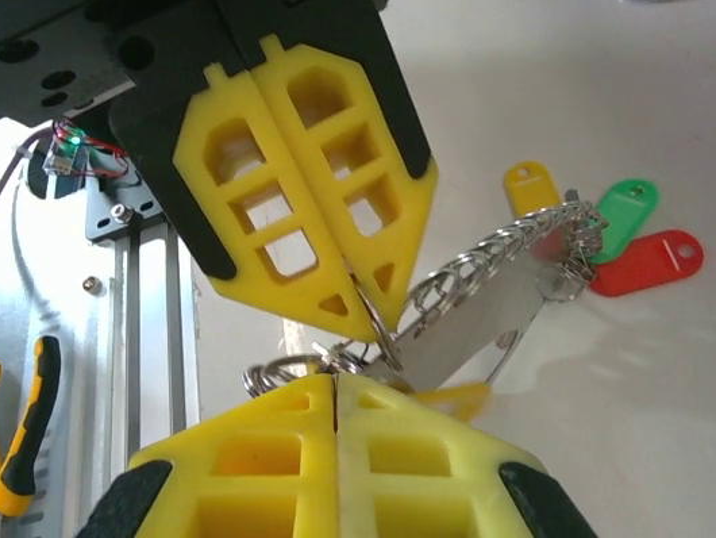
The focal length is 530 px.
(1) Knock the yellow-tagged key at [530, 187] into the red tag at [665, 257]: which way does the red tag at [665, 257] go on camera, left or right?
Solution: Right
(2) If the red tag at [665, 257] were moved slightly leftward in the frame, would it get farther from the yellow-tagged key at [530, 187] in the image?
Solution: No
